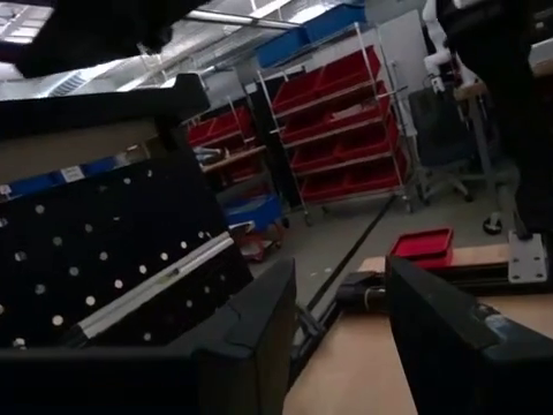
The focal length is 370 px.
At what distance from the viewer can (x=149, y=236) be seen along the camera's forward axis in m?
0.44

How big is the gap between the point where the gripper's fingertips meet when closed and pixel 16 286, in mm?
328

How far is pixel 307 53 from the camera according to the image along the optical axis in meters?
3.63

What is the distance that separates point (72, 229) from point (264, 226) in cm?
307.2

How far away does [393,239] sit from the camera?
9.460 ft

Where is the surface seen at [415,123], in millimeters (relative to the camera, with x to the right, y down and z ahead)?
(1265, -760, 3287)

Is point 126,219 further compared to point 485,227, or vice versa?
point 485,227

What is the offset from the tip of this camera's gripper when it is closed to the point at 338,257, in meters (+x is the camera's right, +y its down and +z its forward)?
(0.481, 0.384, 2.862)

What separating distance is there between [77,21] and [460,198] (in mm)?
3451

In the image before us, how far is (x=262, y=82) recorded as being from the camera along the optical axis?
392.8 centimetres

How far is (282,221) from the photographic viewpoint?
4.16 meters

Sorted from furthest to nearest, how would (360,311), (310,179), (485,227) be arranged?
1. (310,179)
2. (485,227)
3. (360,311)

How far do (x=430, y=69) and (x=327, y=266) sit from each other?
157.4 centimetres

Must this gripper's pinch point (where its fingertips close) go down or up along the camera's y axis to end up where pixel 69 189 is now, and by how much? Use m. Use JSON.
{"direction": "up", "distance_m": 0.038}

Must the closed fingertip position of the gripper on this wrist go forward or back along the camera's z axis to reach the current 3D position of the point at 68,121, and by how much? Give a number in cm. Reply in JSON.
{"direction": "forward", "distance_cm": 18.3}

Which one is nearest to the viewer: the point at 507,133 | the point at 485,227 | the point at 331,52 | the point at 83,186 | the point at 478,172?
the point at 83,186

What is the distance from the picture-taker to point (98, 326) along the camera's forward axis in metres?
0.33

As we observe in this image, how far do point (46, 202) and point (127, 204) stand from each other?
0.08 meters

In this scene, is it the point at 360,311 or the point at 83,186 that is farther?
the point at 360,311

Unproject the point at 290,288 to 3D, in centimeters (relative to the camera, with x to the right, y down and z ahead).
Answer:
(0.3, 1.8, 8.5)

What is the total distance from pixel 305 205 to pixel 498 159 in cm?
194.9

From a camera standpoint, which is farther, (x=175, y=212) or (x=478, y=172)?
(x=478, y=172)

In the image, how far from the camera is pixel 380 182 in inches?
137.58

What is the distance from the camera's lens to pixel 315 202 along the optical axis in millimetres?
3921

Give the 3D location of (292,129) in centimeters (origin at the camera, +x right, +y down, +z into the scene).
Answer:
(17.1, -81.0, 389.8)

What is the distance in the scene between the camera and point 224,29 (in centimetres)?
410.7
